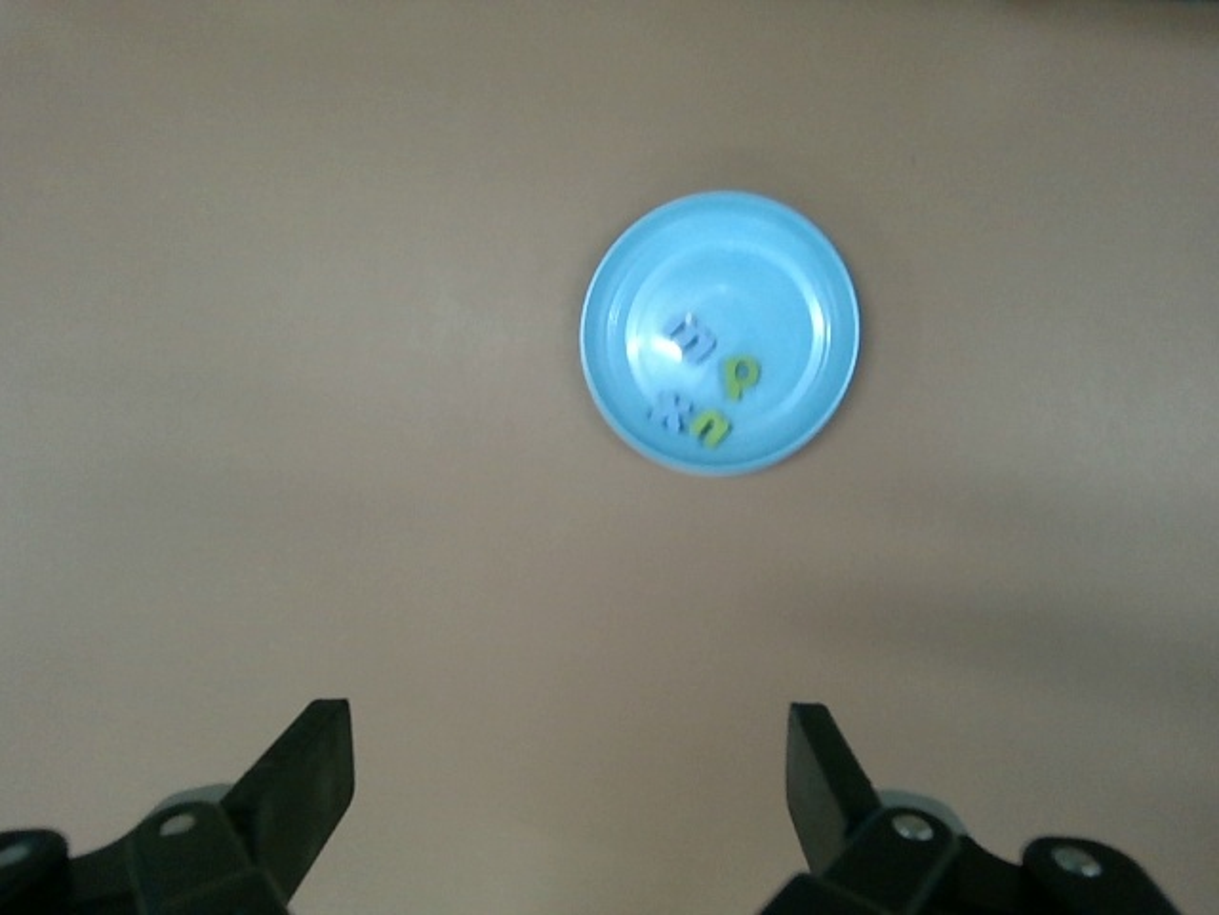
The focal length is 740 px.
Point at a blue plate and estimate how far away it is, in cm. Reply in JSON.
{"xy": [720, 309], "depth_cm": 54.3}
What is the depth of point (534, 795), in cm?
60.3
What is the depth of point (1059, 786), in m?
0.537
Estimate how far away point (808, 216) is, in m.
0.535
